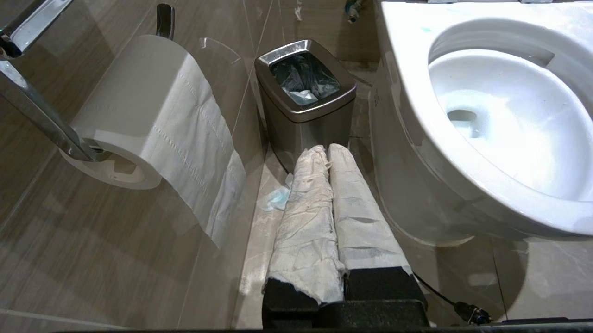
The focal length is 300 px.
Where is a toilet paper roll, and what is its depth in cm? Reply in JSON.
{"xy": [149, 114], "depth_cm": 20.2}
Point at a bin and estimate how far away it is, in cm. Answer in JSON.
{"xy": [307, 117], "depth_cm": 63.2}
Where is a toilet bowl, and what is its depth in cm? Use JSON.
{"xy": [480, 105], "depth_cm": 65.5}
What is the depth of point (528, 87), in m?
0.589
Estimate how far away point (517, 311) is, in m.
0.671
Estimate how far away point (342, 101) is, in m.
0.643
